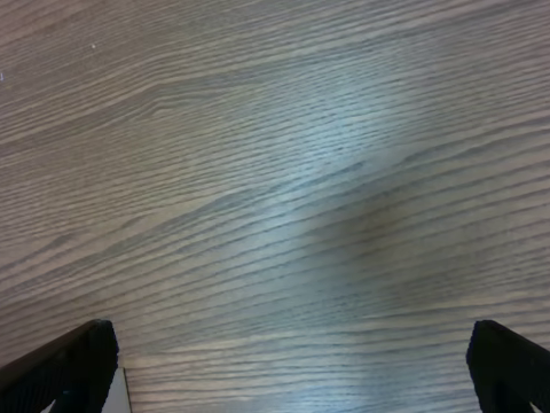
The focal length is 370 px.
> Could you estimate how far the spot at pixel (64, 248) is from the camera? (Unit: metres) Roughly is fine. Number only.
0.34
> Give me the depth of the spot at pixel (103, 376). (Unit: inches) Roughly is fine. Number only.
4
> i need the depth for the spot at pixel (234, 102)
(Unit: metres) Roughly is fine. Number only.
0.30
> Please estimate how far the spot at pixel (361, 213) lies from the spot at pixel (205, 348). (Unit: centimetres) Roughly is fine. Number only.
17
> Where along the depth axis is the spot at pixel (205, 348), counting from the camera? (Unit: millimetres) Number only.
321
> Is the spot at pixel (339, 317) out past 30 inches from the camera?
Nope.
